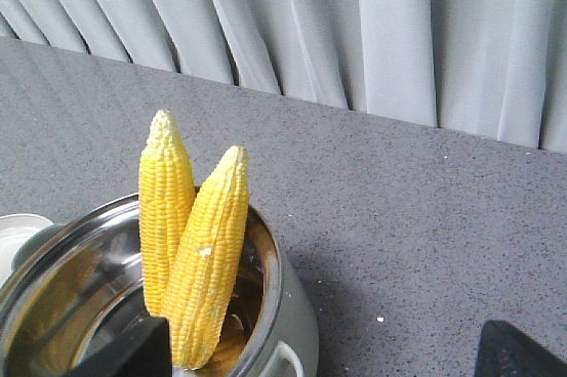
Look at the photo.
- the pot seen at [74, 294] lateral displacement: 21.8 cm to the left
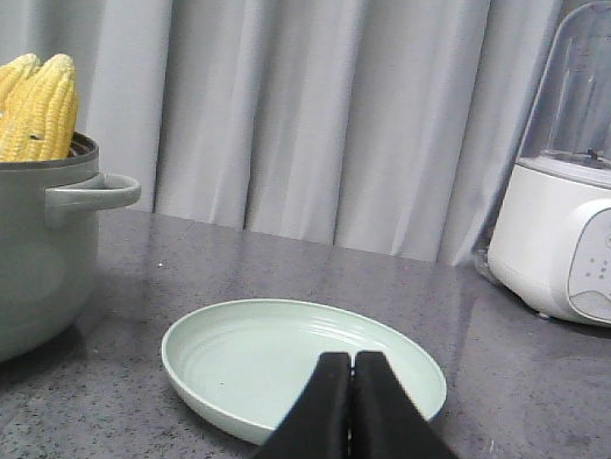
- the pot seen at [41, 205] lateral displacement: 18.0 cm to the left
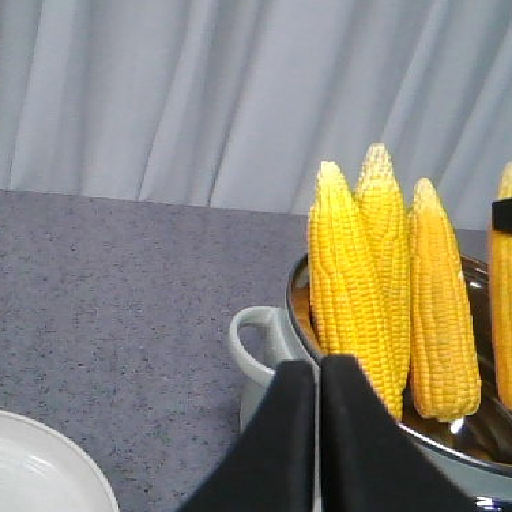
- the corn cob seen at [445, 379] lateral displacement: 9.5 cm to the right
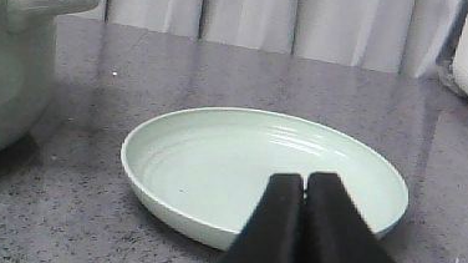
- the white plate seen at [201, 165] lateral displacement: 7.5 cm to the left
